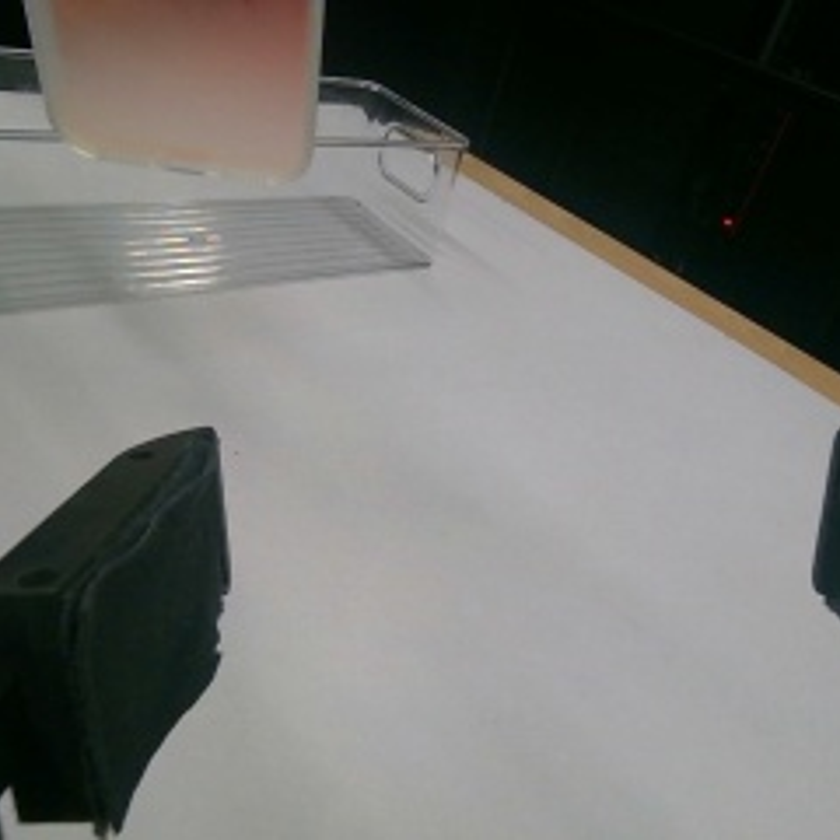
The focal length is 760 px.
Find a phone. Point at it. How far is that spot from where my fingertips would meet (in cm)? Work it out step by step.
Where the fingertips would meet: at (513, 463), depth: about 11.2 cm
Phone: at (180, 78), depth: about 21.3 cm
Forward = object depth - fingertip depth = 21.3 - 11.2 = 10.1 cm
Right of the fingertips: about -8.6 cm
Down from the fingertips: about -10.2 cm
Straight-line distance = sqrt(forward^2 + right^2 + down^2) = sqrt(10.1^2 + (-8.6)^2 + (-10.2)^2) = 16.7 cm
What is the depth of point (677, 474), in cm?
33.5
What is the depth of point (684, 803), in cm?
20.6
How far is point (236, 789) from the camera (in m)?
0.179
